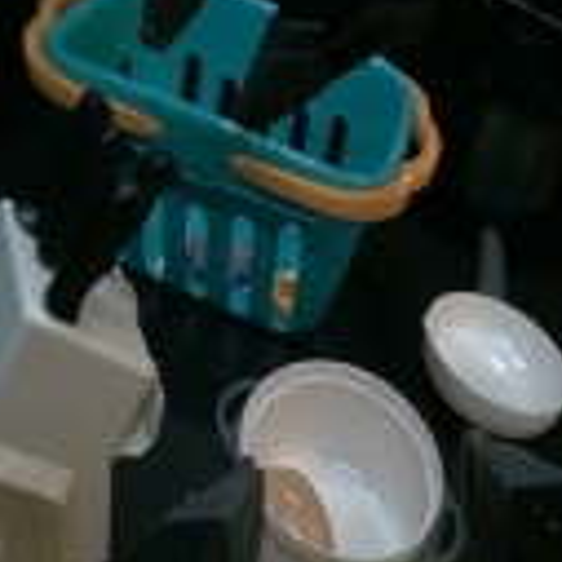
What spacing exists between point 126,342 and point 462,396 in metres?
0.25

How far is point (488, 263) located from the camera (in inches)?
23.58

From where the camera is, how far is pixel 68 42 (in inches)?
19.13

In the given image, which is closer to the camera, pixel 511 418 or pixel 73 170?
pixel 73 170

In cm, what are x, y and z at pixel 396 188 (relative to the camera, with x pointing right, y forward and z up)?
(7.2, 43.2, 4.3)

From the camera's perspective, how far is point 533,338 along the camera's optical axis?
0.53m

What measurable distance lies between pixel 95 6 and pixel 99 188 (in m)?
0.27

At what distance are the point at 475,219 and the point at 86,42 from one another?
0.36 metres

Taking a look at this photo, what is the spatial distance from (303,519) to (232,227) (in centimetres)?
16.9

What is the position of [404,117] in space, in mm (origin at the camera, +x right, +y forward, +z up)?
(90, 505, 88)

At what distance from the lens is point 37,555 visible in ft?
0.81

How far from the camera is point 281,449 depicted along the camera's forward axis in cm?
40.5

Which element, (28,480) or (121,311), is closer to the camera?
(28,480)

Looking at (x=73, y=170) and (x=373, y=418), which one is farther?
(x=373, y=418)

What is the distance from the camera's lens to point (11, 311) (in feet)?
0.94

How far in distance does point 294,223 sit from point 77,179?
172 millimetres

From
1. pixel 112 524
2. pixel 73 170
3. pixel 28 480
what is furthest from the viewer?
pixel 112 524

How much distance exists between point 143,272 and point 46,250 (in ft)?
0.74

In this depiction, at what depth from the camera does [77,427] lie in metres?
0.31

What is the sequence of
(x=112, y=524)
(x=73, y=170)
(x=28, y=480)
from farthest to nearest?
(x=112, y=524), (x=73, y=170), (x=28, y=480)

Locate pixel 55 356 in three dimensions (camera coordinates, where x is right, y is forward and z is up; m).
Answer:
(-0.090, 0.288, -0.023)

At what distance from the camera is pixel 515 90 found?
2.155 feet

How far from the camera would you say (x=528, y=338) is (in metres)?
0.53
